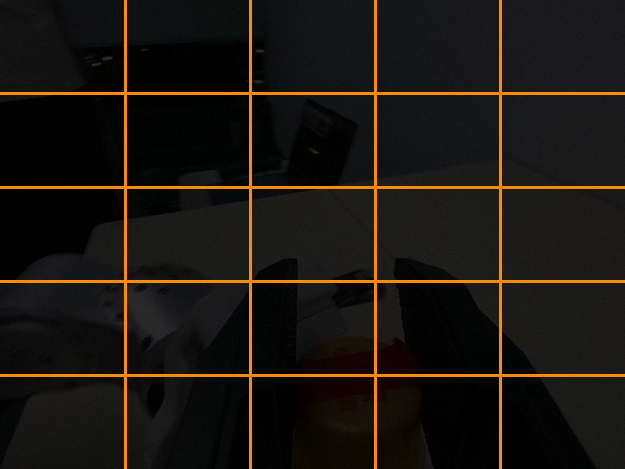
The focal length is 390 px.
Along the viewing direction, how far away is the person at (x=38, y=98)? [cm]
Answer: Close to 72.6 centimeters.
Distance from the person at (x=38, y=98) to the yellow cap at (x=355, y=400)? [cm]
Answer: Looks like 89.2 centimeters.
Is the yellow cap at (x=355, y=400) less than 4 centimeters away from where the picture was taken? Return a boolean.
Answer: false
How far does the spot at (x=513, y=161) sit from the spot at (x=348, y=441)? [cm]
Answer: Approximately 78.2 centimeters.
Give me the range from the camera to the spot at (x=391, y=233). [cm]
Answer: 52.7 centimeters.
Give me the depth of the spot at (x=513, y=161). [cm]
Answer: About 72.8 centimeters.
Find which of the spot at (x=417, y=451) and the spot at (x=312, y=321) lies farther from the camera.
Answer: I'd go with the spot at (x=312, y=321).
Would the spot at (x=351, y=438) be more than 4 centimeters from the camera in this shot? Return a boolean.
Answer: true
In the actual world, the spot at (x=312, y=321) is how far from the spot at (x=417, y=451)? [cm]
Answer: Estimated: 5.6 centimeters.
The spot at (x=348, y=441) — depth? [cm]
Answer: Close to 6.8 centimeters.
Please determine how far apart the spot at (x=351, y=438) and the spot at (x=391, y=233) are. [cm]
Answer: Approximately 47.2 centimeters.
